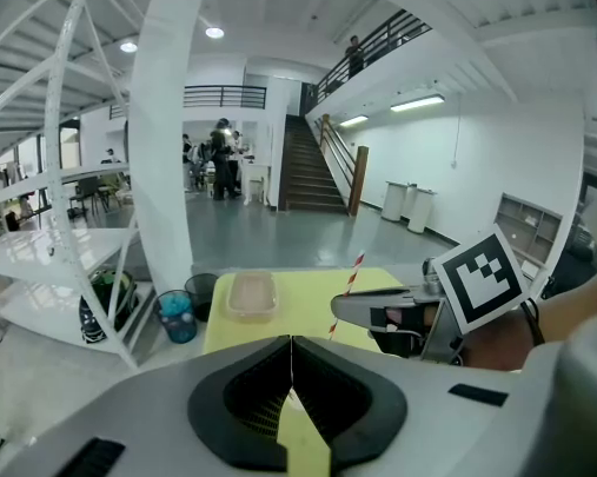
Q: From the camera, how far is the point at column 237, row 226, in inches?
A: In camera coordinates, the point at column 237, row 226 has a depth of 86.1 inches.
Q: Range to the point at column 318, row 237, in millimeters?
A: In this image, the depth of the point at column 318, row 237 is roughly 2108 millimeters.
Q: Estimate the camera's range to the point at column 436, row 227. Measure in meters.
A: The distance from the camera to the point at column 436, row 227 is 2.782 meters.
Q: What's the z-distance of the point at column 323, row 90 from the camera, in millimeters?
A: The point at column 323, row 90 sits 4240 millimeters from the camera.
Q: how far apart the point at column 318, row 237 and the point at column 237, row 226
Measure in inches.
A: Between the point at column 318, row 237 and the point at column 237, row 226, the distance is 40.5 inches.
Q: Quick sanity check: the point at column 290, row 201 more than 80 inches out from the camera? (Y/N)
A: Y
